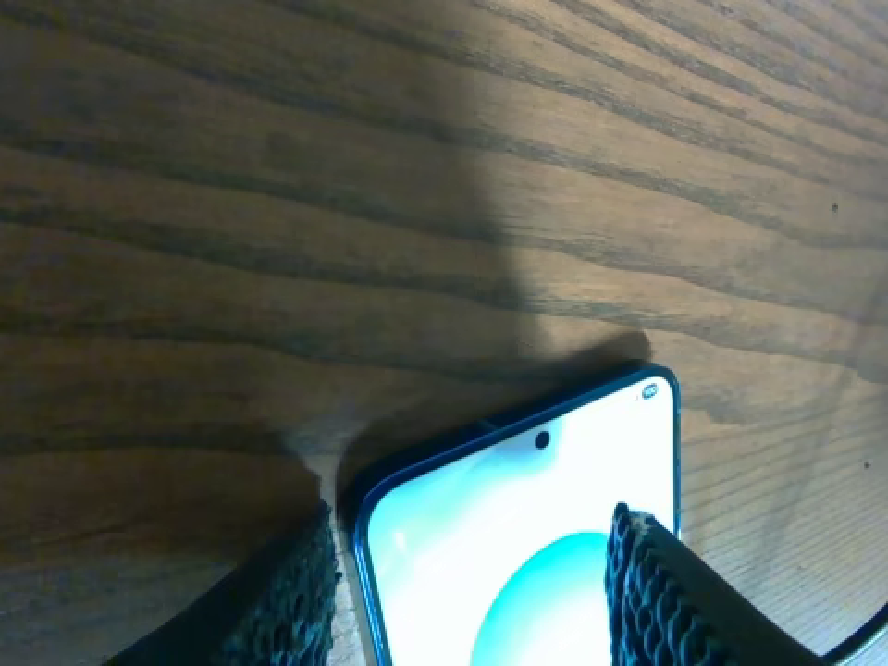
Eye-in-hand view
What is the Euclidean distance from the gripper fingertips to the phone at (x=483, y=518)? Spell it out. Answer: one centimetre
